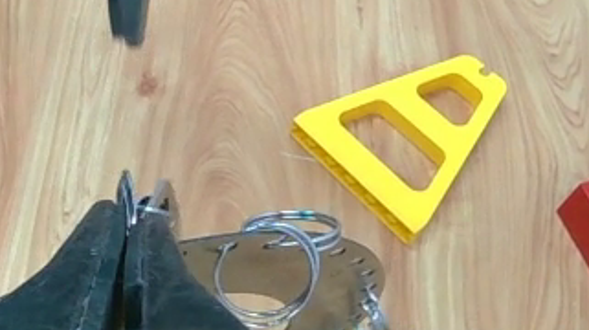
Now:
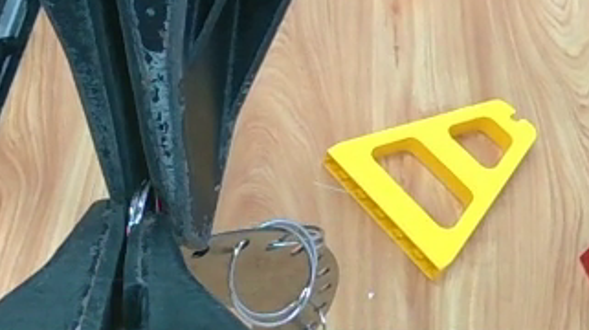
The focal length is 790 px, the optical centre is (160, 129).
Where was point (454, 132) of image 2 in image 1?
[422, 91]
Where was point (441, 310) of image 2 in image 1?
[418, 275]
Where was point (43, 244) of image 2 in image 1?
[6, 236]
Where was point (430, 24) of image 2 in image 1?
out of view
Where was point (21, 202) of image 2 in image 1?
out of view
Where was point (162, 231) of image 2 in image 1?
on the gripper
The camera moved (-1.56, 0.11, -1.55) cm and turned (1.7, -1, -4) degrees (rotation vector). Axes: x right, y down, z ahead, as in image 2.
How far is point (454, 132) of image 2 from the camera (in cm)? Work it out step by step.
Same point in image 1: (422, 91)
Lens distortion: small
Without the rotation = (422, 91) rotated by (-1.7, 1, 4) degrees = (438, 133)
Disparity in x = 438 - 454 = -16 px
Pixels from centre = 438 - 160 = 278 px
Depth = (focal length · move right - pixels from centre · move ahead) / disparity = (790 · (-1.56) - 278 · (-1.55)) / (-16) = (-1232.4 - (-430.9)) / (-16) = -801.5 / (-16) = 50.1 cm
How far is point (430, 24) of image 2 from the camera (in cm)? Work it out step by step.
Same point in image 1: out of view, so can't triangulate
Estimated depth ≈ 56.6 cm
